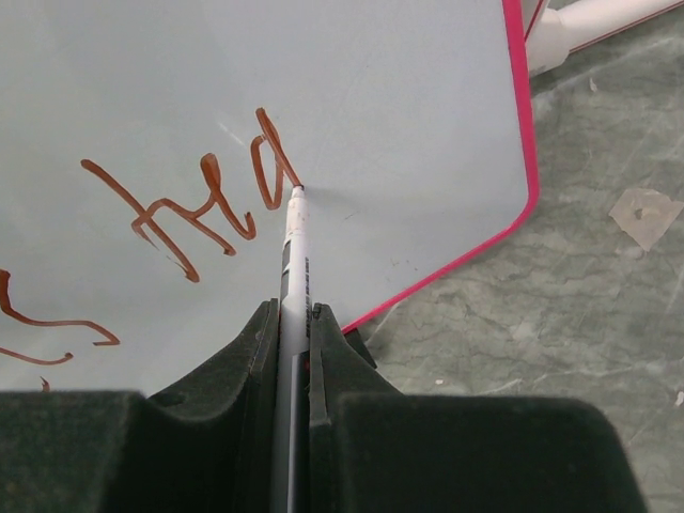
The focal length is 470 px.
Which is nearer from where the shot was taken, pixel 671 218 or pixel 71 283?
pixel 71 283

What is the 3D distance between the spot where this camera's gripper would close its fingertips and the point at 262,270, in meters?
0.063

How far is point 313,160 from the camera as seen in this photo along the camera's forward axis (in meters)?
0.172

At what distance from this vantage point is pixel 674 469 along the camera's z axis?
0.264m

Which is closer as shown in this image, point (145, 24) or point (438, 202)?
point (145, 24)

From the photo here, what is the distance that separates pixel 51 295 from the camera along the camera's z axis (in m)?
0.172

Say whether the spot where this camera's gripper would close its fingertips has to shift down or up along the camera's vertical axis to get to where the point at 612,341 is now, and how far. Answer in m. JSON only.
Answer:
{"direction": "down", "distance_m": 0.031}

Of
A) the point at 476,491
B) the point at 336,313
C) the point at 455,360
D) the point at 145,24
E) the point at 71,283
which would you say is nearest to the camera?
the point at 476,491

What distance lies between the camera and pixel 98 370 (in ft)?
0.711

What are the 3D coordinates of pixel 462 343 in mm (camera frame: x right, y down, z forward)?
(73, 53, 287)

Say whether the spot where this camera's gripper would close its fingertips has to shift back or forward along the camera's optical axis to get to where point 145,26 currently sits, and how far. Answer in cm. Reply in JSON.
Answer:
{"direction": "back", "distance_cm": 3.1}

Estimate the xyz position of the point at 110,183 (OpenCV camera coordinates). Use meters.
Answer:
(-0.076, -0.024, 0.147)

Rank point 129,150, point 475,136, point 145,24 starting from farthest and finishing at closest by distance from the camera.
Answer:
point 475,136, point 129,150, point 145,24

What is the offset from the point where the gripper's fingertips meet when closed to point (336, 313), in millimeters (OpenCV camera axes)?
(11, 13, 107)

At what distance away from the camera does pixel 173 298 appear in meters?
0.200

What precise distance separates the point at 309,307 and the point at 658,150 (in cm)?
25.2

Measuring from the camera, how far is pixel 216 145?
0.152 m

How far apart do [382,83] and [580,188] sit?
18.1 centimetres

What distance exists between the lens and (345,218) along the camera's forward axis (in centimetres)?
20.2

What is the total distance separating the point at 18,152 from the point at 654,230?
1.011 feet

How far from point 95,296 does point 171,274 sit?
0.031m

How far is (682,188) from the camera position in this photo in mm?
275

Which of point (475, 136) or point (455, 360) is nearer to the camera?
point (475, 136)

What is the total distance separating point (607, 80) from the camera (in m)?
0.287

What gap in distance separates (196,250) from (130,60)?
0.261 ft

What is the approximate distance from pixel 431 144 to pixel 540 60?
0.130m

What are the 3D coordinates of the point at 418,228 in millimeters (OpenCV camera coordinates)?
(36, -14, 227)
